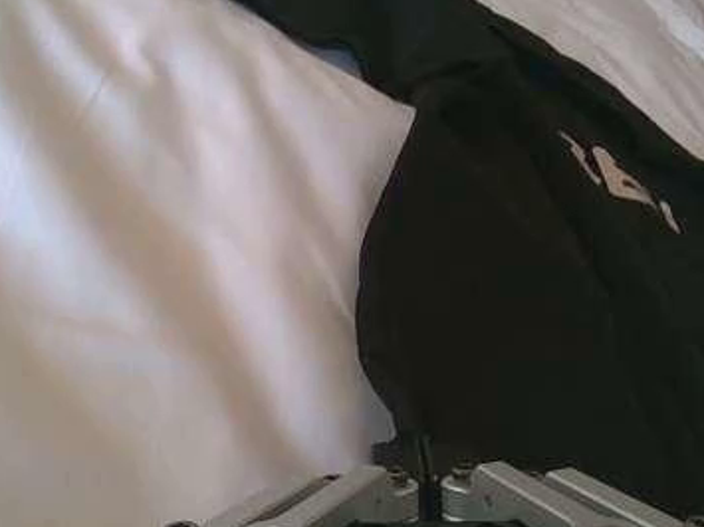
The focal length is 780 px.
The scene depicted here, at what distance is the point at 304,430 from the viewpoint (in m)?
0.223

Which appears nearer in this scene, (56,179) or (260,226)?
(56,179)

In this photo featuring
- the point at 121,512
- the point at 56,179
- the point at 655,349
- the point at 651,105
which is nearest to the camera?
the point at 121,512

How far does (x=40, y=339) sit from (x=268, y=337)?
0.068m

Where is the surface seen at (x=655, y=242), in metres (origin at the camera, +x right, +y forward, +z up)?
(0.190, 0.483, 0.013)

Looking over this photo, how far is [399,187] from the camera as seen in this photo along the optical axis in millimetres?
314

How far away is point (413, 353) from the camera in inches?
10.35

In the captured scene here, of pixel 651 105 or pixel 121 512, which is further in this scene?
pixel 651 105

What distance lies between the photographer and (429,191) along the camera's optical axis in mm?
328

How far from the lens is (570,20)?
2.869 feet

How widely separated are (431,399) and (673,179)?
1.478 ft

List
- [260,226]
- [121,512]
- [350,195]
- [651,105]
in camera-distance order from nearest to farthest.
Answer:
[121,512] < [260,226] < [350,195] < [651,105]

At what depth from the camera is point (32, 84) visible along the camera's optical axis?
25.6 cm

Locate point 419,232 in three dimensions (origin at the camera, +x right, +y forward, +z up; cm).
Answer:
(2.7, 30.8, 1.2)

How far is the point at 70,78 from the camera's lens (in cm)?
26.9

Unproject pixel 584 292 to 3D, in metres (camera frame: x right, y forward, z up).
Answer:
(0.106, 0.353, -0.013)

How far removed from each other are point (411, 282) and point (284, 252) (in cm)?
5.0

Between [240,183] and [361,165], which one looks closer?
[240,183]

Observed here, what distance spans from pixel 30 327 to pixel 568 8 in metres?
0.865

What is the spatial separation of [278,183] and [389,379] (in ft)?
0.304

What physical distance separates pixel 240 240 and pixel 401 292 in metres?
0.060

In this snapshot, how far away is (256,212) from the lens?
0.274 metres

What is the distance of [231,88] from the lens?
0.315 metres
